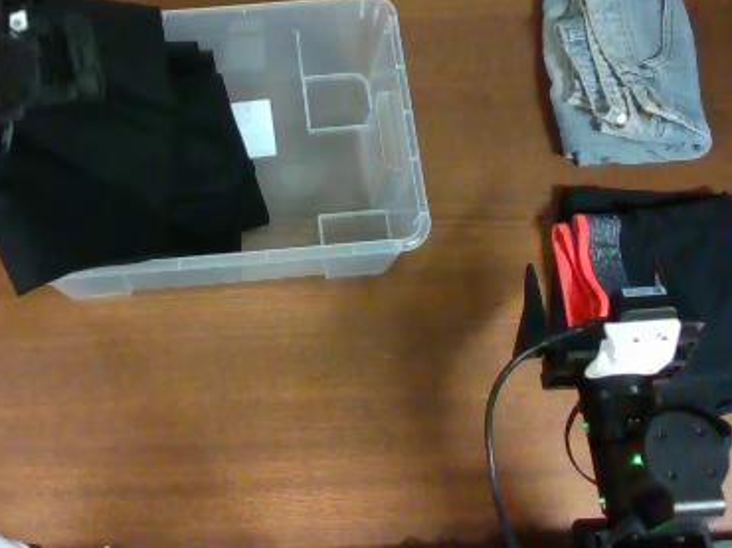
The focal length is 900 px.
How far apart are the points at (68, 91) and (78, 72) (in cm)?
2.6
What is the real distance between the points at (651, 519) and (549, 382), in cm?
14.6
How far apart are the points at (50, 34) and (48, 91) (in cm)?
4.2
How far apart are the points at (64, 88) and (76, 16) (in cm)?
6.1
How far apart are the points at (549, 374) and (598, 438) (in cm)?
5.9
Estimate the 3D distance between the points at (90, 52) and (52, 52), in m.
0.03
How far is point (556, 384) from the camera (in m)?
0.75
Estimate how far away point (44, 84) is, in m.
0.67
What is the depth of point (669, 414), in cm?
61.2
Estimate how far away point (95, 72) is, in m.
0.69
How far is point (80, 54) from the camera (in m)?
0.69
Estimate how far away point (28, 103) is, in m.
0.67
